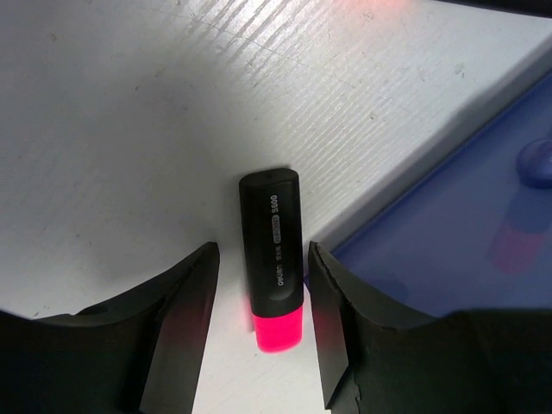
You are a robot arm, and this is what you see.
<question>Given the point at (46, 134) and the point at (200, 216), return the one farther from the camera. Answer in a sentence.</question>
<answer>Of the point at (46, 134) and the point at (200, 216), the one with the larger depth is the point at (200, 216).</answer>
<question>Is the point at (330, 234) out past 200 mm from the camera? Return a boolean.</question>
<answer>false</answer>
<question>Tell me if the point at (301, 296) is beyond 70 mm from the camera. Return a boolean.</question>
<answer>true</answer>
